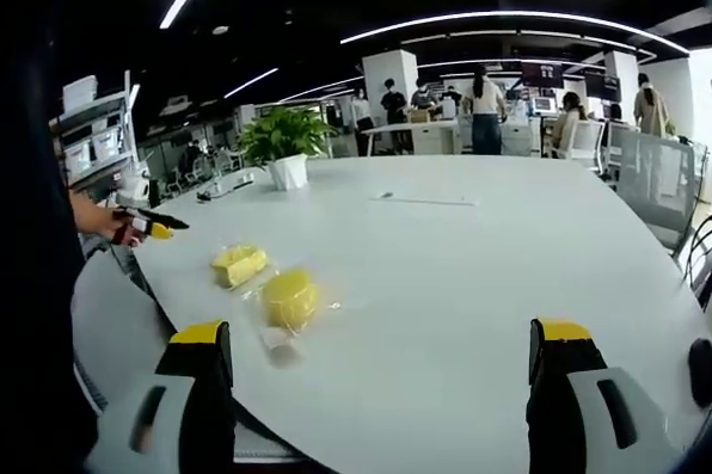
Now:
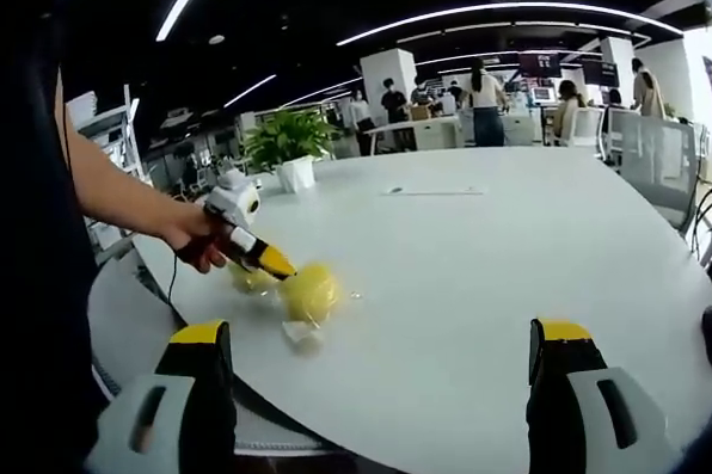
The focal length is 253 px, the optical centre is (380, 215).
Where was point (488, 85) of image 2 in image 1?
[489, 92]
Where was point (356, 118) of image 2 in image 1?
[356, 117]
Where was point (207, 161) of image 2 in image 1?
[204, 151]
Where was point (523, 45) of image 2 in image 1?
[527, 54]
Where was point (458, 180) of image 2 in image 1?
[451, 188]
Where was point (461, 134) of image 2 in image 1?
[459, 139]
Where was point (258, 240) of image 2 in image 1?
moved
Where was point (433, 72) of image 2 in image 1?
[434, 75]
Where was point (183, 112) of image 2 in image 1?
[183, 101]
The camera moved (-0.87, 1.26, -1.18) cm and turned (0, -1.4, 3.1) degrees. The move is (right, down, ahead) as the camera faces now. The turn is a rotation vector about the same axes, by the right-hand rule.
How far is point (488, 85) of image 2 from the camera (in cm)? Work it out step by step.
Same point in image 1: (489, 92)
Lens distortion: too large to triangulate
Depth ≈ 228.1 cm
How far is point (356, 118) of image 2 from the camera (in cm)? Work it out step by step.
Same point in image 1: (356, 117)
Lens distortion: small
Corrected for the turn = (356, 117) rotated by (0, 1.4, -3.1) degrees = (357, 118)
Disparity in x = 357 - 356 = 1 px, too small to triangulate
Depth ≈ 442.6 cm
